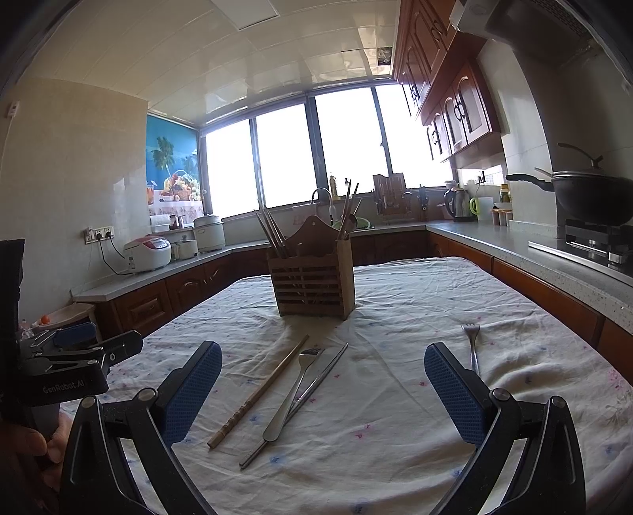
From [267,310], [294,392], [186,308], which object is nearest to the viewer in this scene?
[294,392]

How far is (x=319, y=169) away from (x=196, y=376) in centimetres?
240.3

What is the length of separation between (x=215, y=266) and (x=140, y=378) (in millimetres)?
1424

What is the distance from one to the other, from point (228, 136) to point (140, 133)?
3.805 ft

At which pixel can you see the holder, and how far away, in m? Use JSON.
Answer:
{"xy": [313, 273], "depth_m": 0.428}

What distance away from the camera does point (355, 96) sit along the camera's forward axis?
6.552 ft

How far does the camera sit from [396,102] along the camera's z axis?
1.928 metres

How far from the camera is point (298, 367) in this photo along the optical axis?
0.969 ft

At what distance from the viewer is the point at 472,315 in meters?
0.339

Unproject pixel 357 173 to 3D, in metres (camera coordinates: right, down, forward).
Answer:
(0.343, -0.945, 2.191)

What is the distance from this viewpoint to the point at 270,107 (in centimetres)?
213.8

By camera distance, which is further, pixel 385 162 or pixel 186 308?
pixel 385 162

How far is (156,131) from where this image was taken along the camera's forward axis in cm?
164.5

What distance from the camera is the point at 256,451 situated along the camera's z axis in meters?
0.162

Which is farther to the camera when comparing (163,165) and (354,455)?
(163,165)

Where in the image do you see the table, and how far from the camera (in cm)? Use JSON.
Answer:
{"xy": [514, 357], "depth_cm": 20.6}

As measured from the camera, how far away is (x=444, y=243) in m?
1.116

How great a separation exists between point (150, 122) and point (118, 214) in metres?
1.056

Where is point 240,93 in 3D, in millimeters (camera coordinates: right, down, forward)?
(-811, -1791, 1864)

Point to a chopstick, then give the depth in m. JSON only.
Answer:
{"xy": [259, 392], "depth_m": 0.245}
